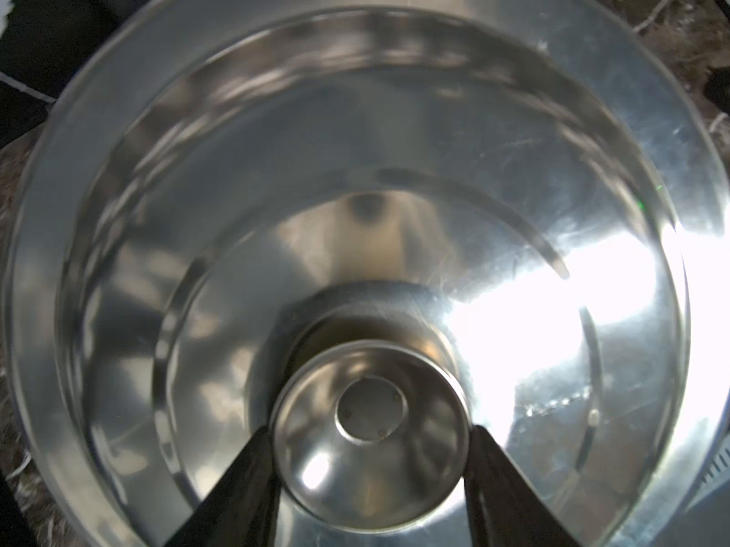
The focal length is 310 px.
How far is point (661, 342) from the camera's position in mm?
104

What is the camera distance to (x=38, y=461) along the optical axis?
0.308 feet

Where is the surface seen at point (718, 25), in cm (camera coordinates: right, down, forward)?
(48.0, -31.5, 39.5)

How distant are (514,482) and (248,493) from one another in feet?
0.196

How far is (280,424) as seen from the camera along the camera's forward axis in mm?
79

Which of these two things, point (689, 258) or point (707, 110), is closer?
point (689, 258)

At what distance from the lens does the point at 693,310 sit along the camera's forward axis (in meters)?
0.100

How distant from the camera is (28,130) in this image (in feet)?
1.349

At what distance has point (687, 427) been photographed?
10.7 cm

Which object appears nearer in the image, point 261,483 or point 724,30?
point 261,483

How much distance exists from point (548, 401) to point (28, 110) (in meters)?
0.622

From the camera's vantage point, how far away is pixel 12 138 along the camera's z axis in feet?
1.338

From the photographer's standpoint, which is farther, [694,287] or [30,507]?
[30,507]

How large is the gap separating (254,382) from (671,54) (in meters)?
0.618

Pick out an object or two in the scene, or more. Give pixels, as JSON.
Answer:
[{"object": "knob", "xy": [370, 426]}]

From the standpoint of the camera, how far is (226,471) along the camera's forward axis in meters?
0.076

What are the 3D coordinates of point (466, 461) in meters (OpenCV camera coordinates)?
(0.027, 0.046, 0.081)

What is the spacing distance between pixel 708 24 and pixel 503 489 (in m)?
0.654
